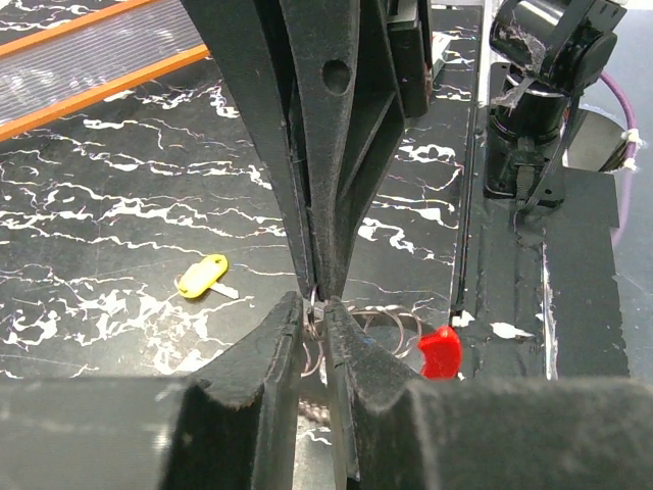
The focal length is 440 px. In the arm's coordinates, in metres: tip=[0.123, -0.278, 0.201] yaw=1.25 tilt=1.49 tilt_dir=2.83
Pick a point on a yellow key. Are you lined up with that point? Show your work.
Yellow key: pixel (201, 276)
Where the gripper would land if lowered vertically: (329, 431)
Offset right in the picture ~ -0.107 m
Offset up in the picture ~ 0.123 m
Picture right, in the arm's axes = (cos(yaw), sin(yaw)) = (cos(1.25), sin(1.25)) = (0.315, 0.949)
Picture up, in the arm's axes = (-sin(yaw), cos(yaw)) = (-0.949, 0.315)
Move = offset right * picture right + offset up * picture up = -0.107 * (0.315, 0.949) + 0.123 * (-0.949, 0.315) = (-0.150, -0.063) m
Target = tip + move = (0.123, -0.278) + (-0.150, -0.063) = (-0.027, -0.341) m
Distance to move = sqrt((-0.150)**2 + (-0.063)**2) = 0.163 m
Lined up (within 0.02 m)? 0.163 >= 0.02, so no
